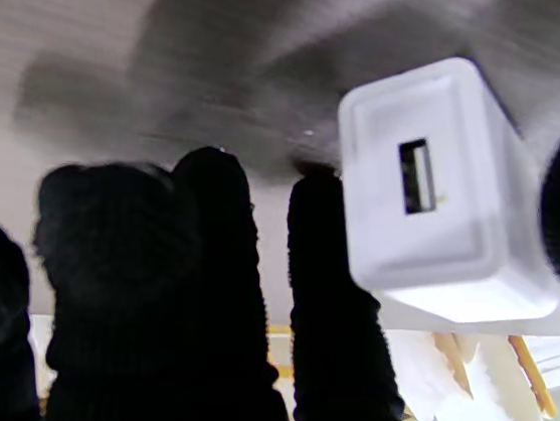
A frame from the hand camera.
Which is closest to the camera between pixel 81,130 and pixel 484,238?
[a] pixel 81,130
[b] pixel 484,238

b

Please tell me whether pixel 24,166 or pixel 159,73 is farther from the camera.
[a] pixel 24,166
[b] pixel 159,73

a

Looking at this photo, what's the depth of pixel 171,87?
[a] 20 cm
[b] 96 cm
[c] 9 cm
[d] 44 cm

c

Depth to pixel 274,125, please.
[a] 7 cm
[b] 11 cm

b

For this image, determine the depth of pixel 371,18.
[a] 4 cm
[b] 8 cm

b

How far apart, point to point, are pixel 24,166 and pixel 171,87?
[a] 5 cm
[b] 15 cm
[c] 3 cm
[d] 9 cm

a

